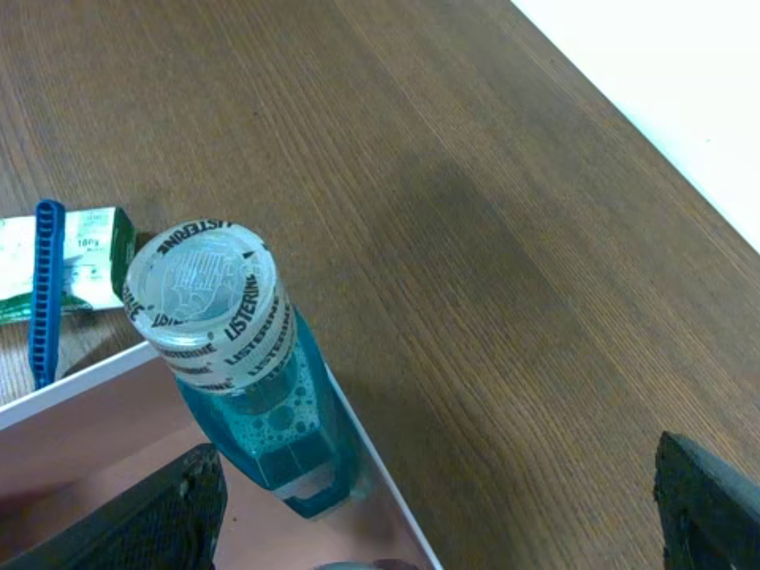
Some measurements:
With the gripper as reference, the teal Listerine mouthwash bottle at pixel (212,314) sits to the left.
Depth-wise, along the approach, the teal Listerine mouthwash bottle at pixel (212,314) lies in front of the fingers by 2 cm.
